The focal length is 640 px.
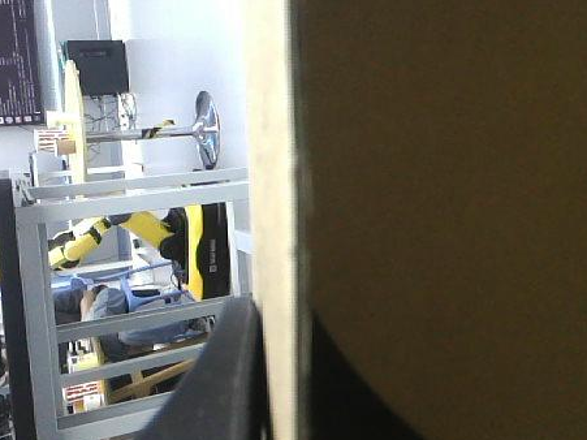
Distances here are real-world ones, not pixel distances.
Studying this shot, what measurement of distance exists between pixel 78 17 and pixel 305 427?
226.65 inches

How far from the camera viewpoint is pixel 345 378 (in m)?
0.09

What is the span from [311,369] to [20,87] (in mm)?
5710

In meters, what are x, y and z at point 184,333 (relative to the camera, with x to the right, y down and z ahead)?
(-0.595, 0.618, 3.531)

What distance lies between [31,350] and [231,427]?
1.68 meters

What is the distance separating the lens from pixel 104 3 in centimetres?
533.6

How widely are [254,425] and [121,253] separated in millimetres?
4997

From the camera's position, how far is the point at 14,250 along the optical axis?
1536 mm

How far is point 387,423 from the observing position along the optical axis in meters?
0.08

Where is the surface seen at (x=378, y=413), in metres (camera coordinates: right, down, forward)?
(0.010, 0.023, 0.081)

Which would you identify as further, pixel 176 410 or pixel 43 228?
pixel 43 228

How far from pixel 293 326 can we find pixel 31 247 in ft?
5.27

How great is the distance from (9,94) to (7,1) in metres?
0.74

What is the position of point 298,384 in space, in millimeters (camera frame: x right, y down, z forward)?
(1, 22, 86)

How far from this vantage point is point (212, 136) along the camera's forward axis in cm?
353.6

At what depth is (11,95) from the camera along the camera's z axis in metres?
5.19

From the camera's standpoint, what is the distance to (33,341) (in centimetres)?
159.3

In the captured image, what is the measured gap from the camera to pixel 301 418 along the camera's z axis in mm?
80

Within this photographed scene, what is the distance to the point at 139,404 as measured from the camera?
1.89 metres
